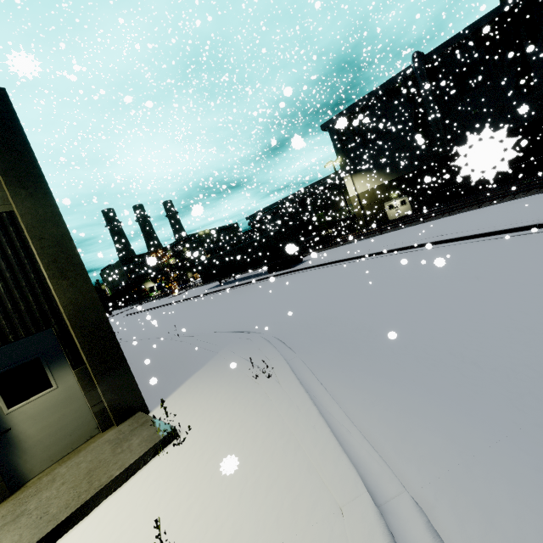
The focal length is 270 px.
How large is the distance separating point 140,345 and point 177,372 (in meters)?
7.87

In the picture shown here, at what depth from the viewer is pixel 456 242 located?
12.5 m

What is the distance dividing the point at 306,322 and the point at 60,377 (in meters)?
6.78

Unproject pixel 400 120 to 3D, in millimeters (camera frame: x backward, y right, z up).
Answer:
(-32844, 15549, 18218)

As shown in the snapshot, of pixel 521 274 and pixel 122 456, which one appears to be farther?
pixel 521 274

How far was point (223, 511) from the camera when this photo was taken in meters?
3.20

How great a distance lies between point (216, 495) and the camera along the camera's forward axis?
3447 mm

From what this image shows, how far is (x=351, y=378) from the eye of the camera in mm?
5309

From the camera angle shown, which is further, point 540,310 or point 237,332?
point 237,332

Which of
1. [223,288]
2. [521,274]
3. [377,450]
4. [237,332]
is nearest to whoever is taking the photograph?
[377,450]

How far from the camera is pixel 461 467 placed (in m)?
2.98

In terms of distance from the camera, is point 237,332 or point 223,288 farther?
point 223,288

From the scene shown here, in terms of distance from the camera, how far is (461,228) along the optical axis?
1401cm

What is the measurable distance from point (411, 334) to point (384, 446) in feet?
10.3

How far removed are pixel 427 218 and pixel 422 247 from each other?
10.9 m

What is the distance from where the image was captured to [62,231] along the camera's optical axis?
5.89 meters

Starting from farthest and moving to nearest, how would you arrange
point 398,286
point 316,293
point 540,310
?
point 316,293, point 398,286, point 540,310

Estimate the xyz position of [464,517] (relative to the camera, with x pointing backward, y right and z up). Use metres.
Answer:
(-2.54, 1.80, -2.30)

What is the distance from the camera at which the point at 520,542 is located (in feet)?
7.35

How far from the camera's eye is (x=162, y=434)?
4.64 metres

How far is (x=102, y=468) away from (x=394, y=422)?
4822mm

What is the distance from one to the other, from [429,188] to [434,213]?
11022 mm

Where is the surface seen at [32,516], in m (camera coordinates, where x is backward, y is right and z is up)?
(-4.05, -3.57, -3.66)
